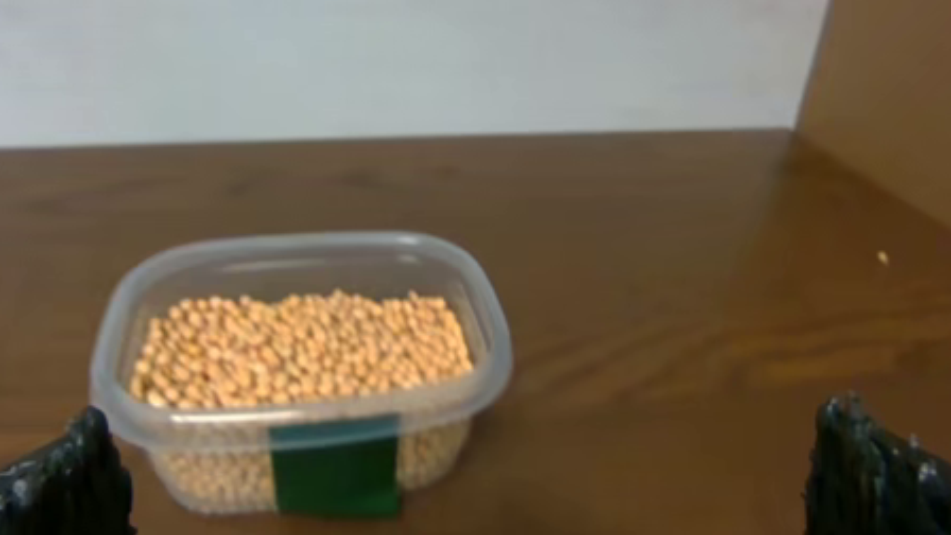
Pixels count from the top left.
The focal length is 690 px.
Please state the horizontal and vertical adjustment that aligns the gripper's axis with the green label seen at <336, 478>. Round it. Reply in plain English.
In the gripper's frame, pointing the fingers straight at the green label seen at <336, 478> calls for a shift of 5cm left and 12cm down.
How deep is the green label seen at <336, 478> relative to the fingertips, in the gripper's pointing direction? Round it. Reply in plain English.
Counting only the direction the gripper points, the green label seen at <336, 478> is ahead of the jaw tips by 13cm.
